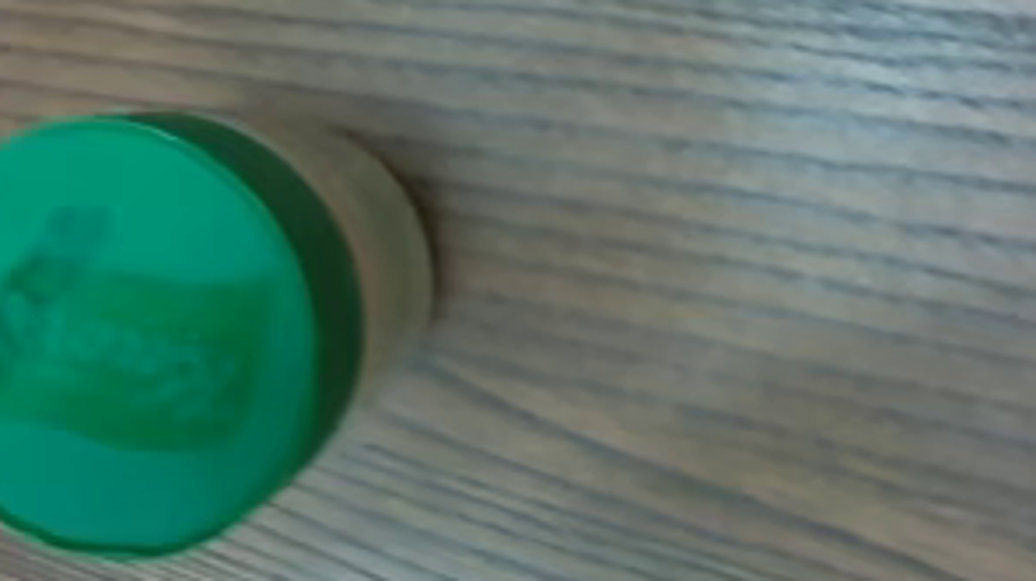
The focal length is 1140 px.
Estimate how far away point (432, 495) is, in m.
0.244
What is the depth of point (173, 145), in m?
0.158
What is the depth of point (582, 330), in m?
0.235
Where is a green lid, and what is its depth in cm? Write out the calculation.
Position in the image: (134, 313)
Edges: (134, 117), (134, 554)
Apparent span = 554 - 117 = 437 px
True span: about 6.3 cm
Distance from the camera = focal length * true span / apparent span = 1140 * 6.3 / 437 = 16.4 cm
